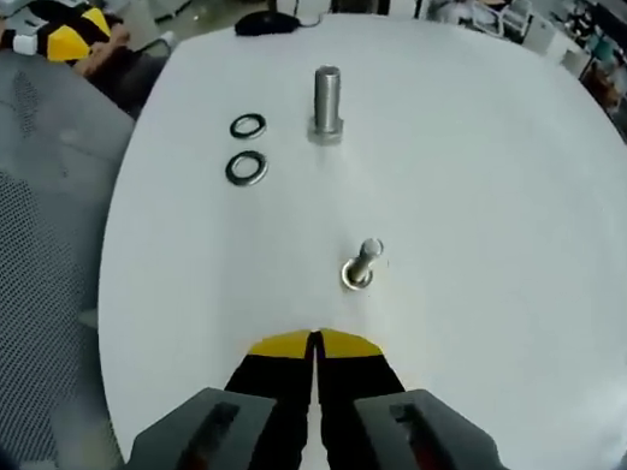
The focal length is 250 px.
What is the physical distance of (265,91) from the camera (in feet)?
0.805

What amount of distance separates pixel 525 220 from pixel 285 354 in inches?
9.22

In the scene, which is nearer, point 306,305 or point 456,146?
point 306,305

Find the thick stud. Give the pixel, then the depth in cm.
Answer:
[326, 101], 17.3 cm

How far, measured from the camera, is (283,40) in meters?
0.304

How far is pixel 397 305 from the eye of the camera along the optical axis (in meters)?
0.157

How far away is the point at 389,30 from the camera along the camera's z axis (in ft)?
1.064

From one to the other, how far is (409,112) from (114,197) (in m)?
0.315

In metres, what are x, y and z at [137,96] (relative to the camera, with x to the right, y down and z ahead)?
(-0.572, -0.439, 0.588)

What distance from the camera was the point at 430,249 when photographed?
17.1 cm

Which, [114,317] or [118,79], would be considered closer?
[114,317]

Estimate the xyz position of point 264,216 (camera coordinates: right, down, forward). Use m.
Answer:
(-0.036, -0.013, 0.184)

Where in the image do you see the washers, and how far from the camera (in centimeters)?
(247, 167), 20.2 centimeters

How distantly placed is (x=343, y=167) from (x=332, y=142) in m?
0.028

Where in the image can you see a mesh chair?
(15, 244)

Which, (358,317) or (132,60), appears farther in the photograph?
(132,60)

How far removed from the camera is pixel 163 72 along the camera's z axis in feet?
0.952

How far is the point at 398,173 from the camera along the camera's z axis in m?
0.197

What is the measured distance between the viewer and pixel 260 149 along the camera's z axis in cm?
21.0

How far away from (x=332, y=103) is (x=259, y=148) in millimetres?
76

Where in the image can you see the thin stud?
(362, 263)
